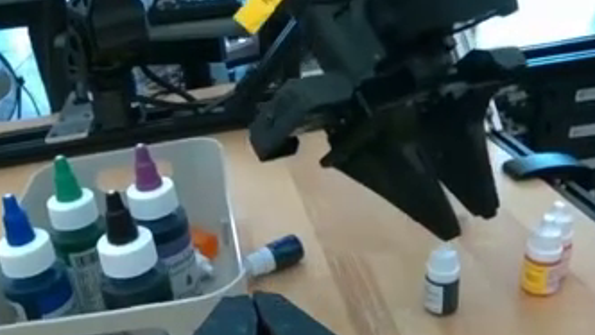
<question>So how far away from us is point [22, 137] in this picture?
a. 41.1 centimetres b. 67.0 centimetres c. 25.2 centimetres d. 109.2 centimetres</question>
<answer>b</answer>
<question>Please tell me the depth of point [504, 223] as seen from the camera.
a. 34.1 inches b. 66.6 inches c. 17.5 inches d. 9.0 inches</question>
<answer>c</answer>
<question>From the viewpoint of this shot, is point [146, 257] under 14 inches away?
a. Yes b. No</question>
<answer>a</answer>
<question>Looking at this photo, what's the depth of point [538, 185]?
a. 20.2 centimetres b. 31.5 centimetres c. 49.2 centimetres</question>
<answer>c</answer>
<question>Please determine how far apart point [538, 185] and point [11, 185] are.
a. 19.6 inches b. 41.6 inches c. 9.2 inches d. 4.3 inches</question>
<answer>a</answer>
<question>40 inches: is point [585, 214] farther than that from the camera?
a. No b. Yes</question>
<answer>a</answer>
